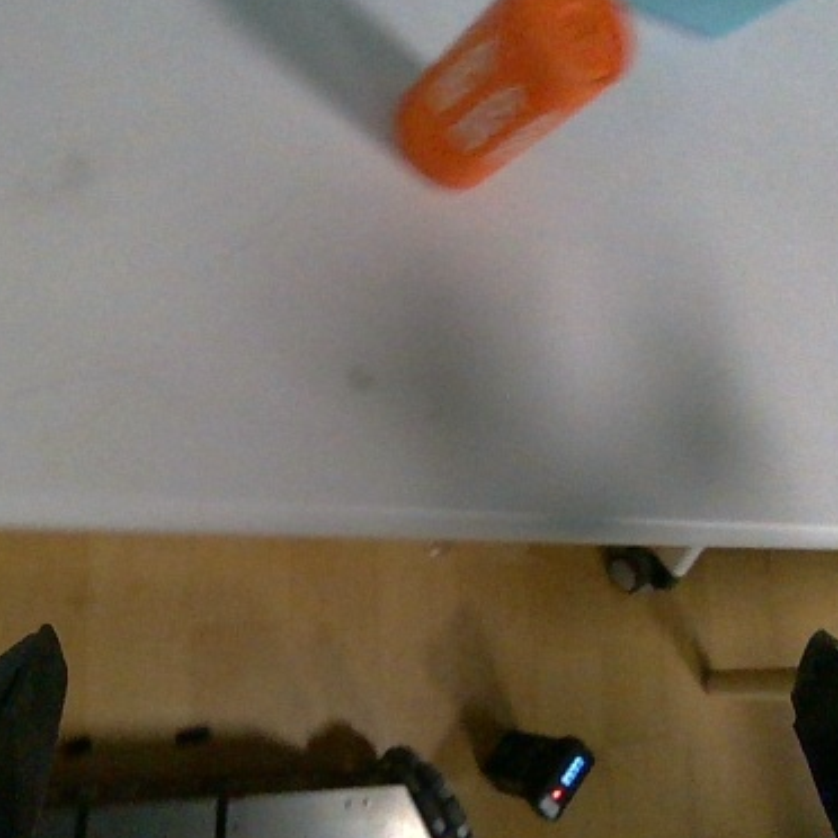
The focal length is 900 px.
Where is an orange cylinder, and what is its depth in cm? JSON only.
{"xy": [512, 68], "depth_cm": 27.7}
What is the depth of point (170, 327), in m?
0.288
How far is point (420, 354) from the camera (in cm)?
32.7
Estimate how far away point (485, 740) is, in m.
1.128
